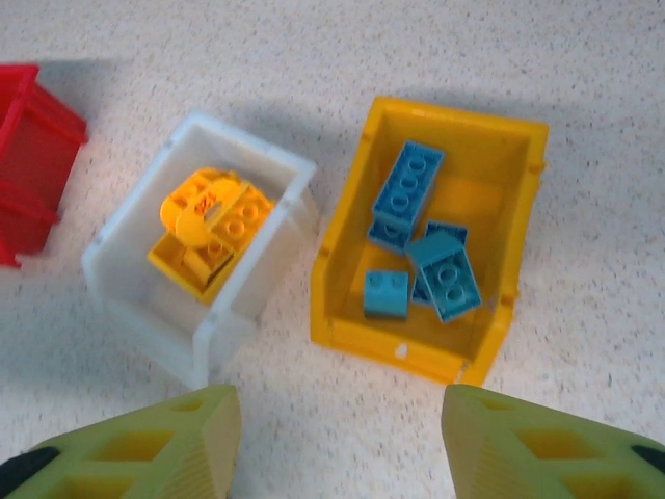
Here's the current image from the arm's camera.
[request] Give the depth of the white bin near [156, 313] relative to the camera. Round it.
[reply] 35 cm
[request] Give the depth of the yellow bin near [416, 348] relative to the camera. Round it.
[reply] 27 cm
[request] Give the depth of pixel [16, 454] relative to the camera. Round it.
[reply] 33 cm
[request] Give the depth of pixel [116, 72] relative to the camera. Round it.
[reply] 45 cm
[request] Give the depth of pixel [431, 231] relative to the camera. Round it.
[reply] 31 cm
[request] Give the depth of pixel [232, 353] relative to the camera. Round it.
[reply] 32 cm
